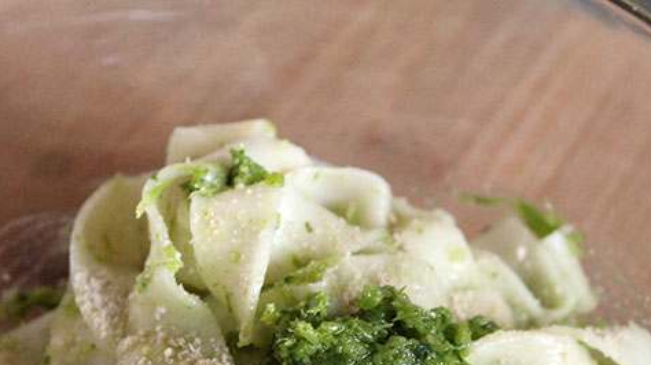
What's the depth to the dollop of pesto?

30.1 centimeters

